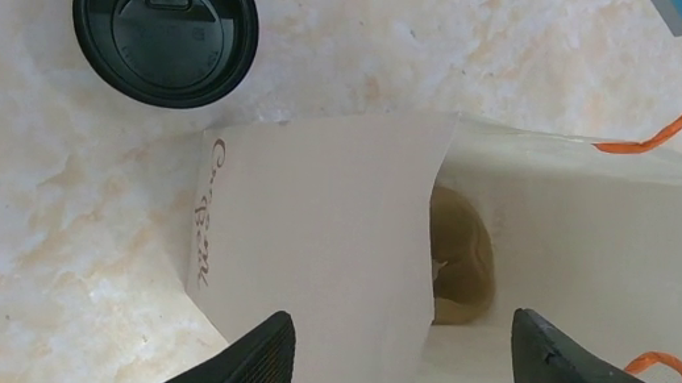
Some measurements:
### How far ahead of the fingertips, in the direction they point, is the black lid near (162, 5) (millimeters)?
roughly 219 mm

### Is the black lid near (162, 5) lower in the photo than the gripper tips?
no

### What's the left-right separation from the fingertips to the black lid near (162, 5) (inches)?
left 5 in

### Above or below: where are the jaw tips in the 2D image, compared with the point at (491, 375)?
above

